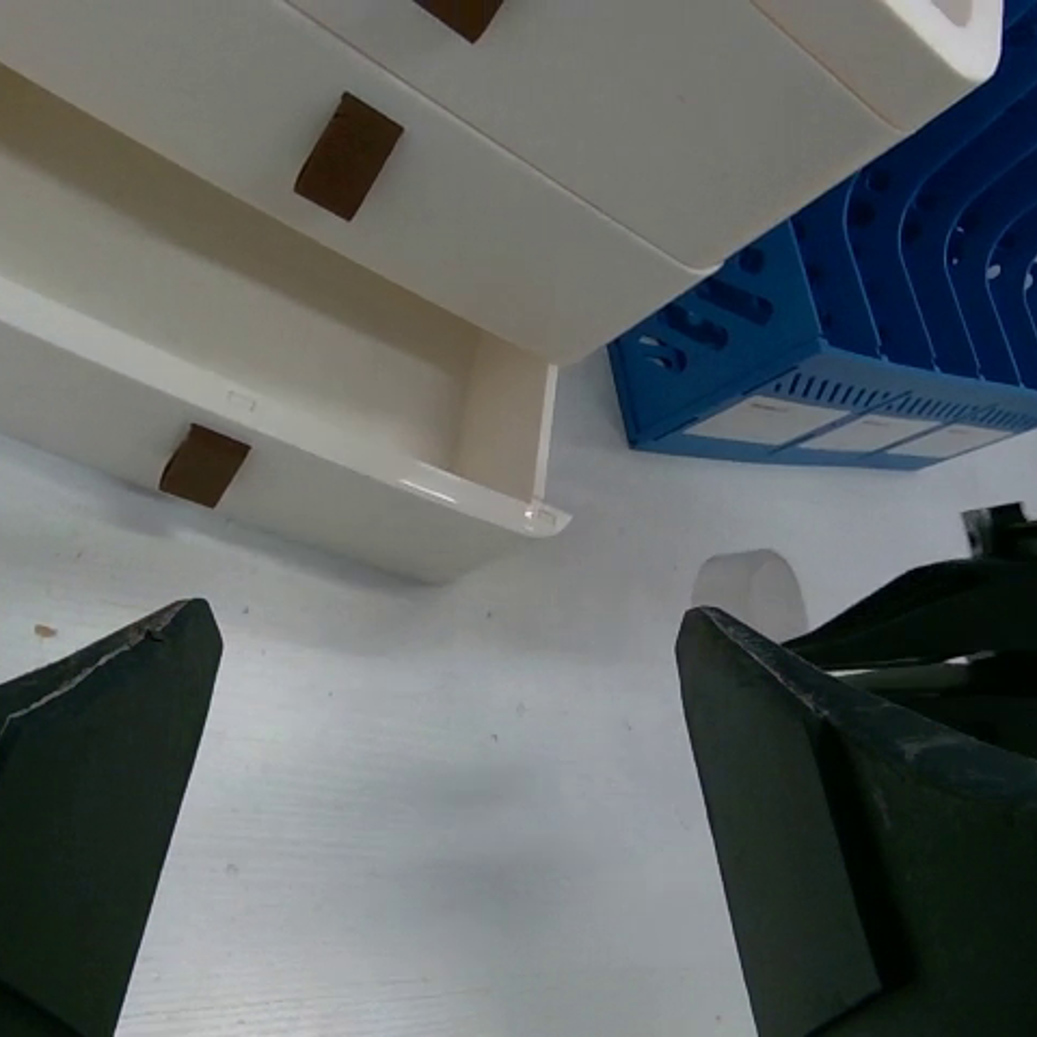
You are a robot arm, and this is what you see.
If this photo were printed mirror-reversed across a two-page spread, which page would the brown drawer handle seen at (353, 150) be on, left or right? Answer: right
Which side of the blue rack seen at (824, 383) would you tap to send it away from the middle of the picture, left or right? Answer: left
